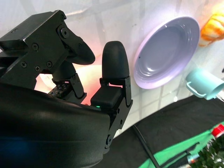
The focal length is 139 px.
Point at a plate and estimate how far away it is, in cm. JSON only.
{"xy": [168, 52], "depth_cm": 36.3}
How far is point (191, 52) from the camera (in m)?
0.36
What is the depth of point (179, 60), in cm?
38.1
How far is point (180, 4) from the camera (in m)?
0.29
